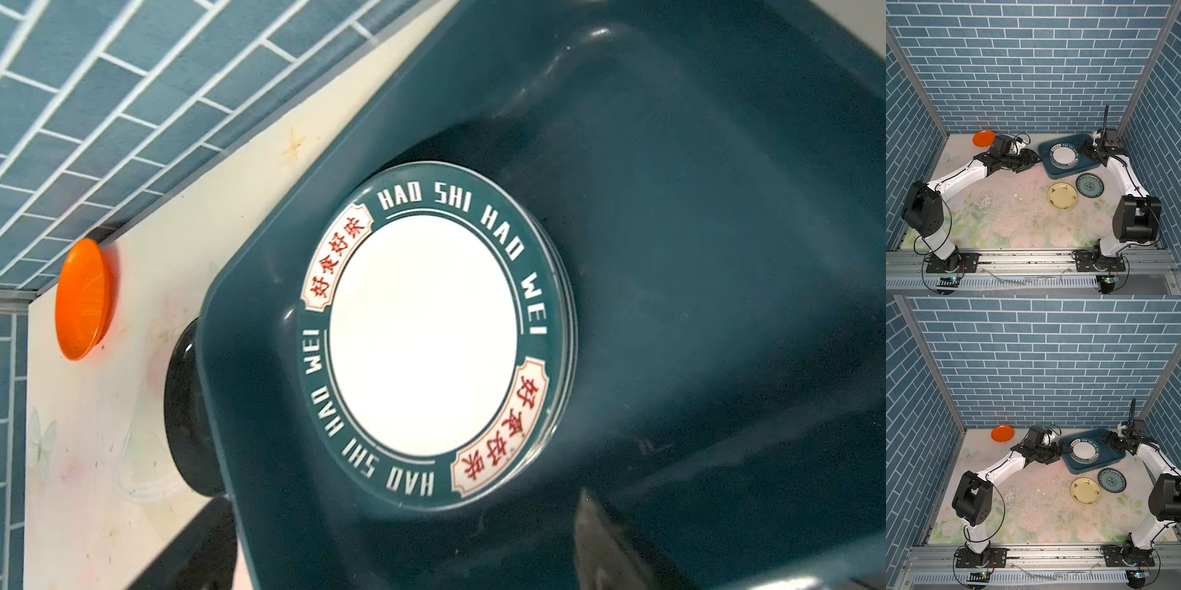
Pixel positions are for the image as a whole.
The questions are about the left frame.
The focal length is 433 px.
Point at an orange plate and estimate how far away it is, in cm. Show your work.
Pixel: (83, 301)
Edge pixels: (74, 360), (95, 242)
Size in the image = √((95 − 74)² + (360 − 242)²) = 120 px
Actual size ≈ 14.9 cm
Depth = focal length × actual size / size in the image = 433 × 14.9 / 120 = 53.8 cm
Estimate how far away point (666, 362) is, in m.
0.214
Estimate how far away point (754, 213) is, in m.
0.199
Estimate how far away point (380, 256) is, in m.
0.282
